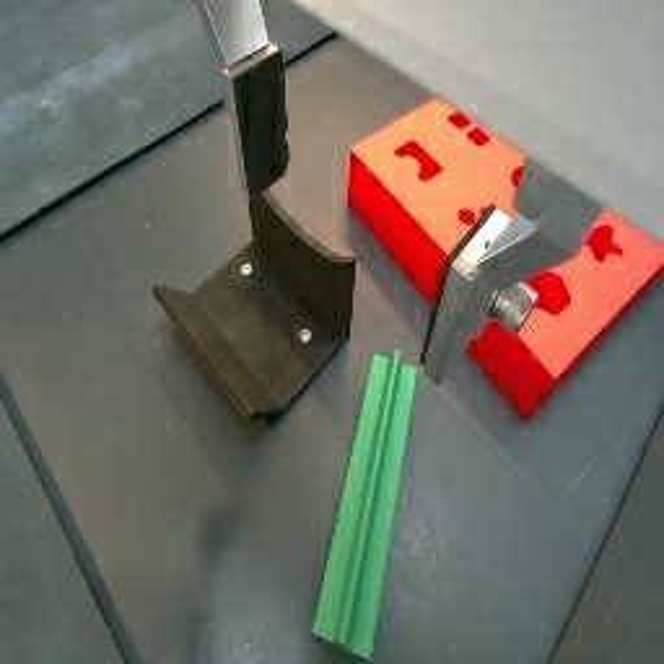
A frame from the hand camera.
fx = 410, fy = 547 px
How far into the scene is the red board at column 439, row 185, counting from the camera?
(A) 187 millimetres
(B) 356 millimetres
(B) 356 millimetres
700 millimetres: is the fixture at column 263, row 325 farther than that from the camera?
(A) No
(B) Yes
(A) No
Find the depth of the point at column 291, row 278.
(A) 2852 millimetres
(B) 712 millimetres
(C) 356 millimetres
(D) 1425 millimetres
(C) 356 millimetres
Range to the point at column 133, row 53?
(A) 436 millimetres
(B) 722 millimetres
(A) 436 millimetres
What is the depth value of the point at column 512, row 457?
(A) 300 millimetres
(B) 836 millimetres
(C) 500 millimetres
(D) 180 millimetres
(A) 300 millimetres
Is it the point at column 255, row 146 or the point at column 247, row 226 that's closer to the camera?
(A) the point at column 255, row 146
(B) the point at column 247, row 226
(A) the point at column 255, row 146
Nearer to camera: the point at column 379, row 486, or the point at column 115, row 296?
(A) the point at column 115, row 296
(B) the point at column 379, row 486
(B) the point at column 379, row 486
